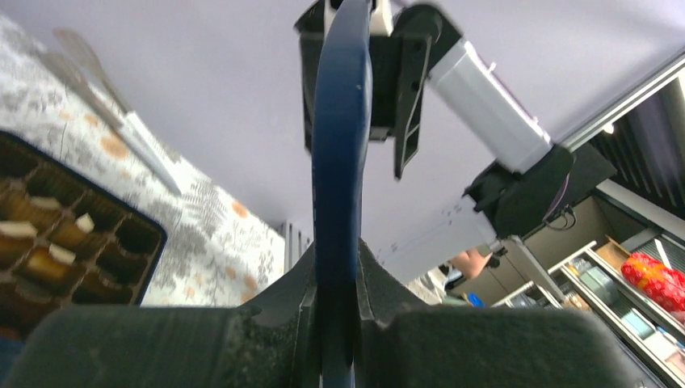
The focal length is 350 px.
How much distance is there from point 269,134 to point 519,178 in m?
0.47

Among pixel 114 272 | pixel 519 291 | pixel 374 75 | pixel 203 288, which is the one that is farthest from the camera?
pixel 519 291

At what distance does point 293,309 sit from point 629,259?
175.81 inches

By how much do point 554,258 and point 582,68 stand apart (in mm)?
3632

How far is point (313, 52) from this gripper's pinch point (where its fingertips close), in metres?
0.20

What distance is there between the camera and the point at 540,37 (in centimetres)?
68.0

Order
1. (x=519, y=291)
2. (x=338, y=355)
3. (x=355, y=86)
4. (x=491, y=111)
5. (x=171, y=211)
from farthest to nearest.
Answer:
(x=519, y=291)
(x=171, y=211)
(x=491, y=111)
(x=338, y=355)
(x=355, y=86)

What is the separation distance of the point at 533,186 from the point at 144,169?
0.55 metres

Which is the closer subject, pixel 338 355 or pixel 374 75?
pixel 338 355

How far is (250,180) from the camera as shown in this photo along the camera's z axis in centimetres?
74.4

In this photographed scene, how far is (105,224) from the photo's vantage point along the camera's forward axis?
1.158 ft

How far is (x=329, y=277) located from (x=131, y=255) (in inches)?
13.32

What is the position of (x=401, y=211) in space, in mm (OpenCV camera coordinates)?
(137, 33, 841)

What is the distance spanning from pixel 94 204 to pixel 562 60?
2.773 feet

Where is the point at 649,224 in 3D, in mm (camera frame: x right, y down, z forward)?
(3053, 265, 3431)

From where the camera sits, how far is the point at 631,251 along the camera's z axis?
3484 mm

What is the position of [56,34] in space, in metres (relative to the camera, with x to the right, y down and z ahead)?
(-0.462, -0.263, 0.552)

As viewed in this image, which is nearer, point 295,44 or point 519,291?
point 295,44

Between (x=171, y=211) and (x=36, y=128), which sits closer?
(x=36, y=128)

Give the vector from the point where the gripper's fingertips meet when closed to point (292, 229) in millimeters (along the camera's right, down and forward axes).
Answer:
(-117, 54, 656)

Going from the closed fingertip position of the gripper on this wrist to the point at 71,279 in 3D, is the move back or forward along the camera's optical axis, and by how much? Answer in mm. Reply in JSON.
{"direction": "forward", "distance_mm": 145}

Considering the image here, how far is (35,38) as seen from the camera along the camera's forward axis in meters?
0.52

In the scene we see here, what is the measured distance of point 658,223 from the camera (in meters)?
3.36

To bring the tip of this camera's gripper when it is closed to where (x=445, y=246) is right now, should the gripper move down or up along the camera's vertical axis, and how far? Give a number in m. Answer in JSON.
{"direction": "down", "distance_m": 0.048}

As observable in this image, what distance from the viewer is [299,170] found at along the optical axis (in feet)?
2.48

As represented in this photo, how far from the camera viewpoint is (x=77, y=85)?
1.694 ft

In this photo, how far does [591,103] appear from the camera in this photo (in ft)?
2.55
